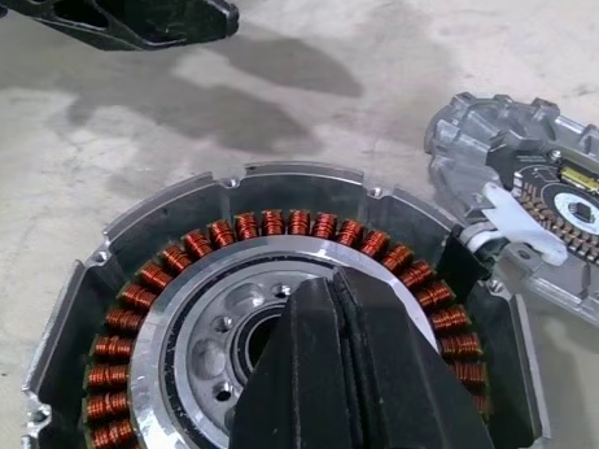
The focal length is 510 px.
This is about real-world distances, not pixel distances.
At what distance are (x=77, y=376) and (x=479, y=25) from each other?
0.699ft

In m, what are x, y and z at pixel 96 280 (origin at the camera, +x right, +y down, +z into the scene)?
(-0.045, 0.013, 0.113)

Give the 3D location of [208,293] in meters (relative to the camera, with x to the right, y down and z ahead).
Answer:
(-0.019, 0.015, 0.107)

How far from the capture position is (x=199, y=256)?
0.379ft

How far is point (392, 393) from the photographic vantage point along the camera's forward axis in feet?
0.200

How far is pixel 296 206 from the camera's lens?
129 mm

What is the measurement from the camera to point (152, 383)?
0.096 metres

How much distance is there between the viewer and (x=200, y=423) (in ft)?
0.306

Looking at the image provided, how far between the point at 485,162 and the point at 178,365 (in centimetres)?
9.9

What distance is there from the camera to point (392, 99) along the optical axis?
0.193 m

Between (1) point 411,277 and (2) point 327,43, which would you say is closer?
(1) point 411,277

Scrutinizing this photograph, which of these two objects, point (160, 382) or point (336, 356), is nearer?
point (336, 356)

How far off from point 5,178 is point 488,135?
14.8cm

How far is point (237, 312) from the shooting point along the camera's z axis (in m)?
0.107

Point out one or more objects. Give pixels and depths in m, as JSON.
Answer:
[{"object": "motor housing", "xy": [208, 357], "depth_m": 0.101}]

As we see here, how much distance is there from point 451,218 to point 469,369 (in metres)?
0.034

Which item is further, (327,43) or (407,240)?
(327,43)

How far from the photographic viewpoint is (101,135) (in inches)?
6.82
